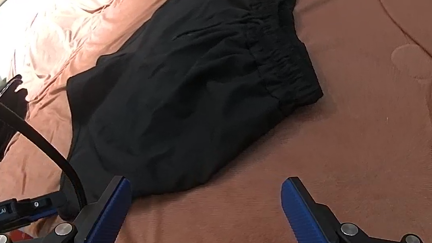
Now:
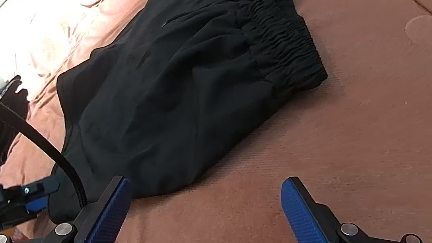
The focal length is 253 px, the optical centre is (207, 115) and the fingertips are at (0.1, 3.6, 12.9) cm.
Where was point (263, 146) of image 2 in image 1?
[269, 151]
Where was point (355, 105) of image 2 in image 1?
[346, 119]
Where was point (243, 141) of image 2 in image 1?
[252, 145]
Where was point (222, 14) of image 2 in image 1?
[234, 35]
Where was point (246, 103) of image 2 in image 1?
[255, 114]
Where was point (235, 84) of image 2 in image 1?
[246, 97]
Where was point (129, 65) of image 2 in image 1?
[141, 74]
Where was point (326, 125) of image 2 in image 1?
[321, 135]
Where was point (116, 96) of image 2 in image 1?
[129, 101]
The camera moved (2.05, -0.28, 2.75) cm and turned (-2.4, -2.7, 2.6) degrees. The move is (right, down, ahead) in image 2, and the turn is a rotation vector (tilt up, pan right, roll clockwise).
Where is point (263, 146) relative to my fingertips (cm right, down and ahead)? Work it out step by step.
Same point in image 1: (269, 151)
Lens distortion: small
Without the rotation = (269, 151) rotated by (2.4, 2.7, -2.6) degrees = (283, 138)
Shift in x = 283 - 263 = 20 px
Pixels from centre = 283 - 207 = 76 px
Depth = (focal length · move right - pixels from centre · move ahead) / shift = (253 · 2.05 - 76 · 2.75) / 20 = (518.65 - 209) / 20 = 309.65 / 20 = 15.5 cm
Right of the camera = (x - centre x) · depth / focal length = (263 - 207) · 15.5 / 253 = 3.4 cm
Down from the camera = (y - centre y) · depth / focal length = (146 - 115) · 15.5 / 253 = 1.9 cm
From the fingertips = (right, down, depth) - fingertips = (3.4, 1.9, 15.5) - (0.1, 3.6, 12.9) = (3.3, -1.7, 2.6) cm
Between the fingers? no
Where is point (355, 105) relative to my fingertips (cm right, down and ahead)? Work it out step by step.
Same point in image 1: (346, 119)
Lens distortion: too large to triangulate
Depth by eye ≈ 13.6 cm
Right of the camera ≈ 9.1 cm
Down from the camera ≈ -0.6 cm
From the fingertips = (right, down, depth) - fingertips = (9.1, -0.6, 13.6) - (0.1, 3.6, 12.9) = (9.0, -4.2, 0.7) cm
Between the fingers? no
